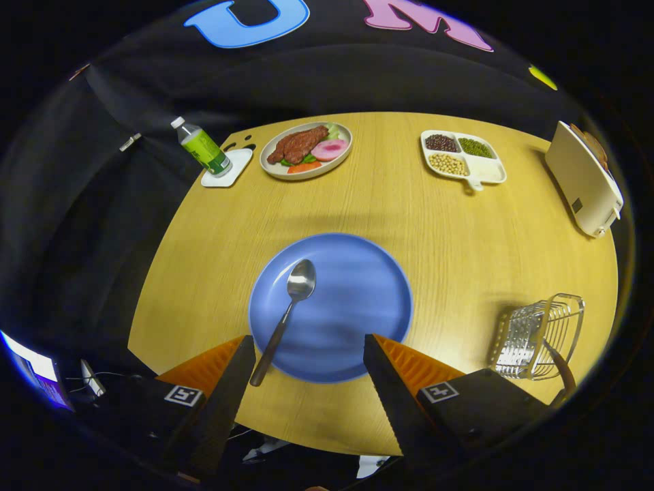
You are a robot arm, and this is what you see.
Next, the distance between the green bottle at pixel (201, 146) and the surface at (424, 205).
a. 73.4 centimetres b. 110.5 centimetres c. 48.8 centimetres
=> c
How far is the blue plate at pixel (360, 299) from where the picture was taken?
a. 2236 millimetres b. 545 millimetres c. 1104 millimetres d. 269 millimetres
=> d
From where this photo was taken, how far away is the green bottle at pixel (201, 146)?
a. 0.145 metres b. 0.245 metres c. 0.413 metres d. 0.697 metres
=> c
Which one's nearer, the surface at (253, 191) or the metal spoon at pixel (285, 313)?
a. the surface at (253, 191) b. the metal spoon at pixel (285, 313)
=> b
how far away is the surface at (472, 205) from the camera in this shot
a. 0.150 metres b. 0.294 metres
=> b
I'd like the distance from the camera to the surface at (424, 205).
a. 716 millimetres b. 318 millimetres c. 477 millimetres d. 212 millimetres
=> b
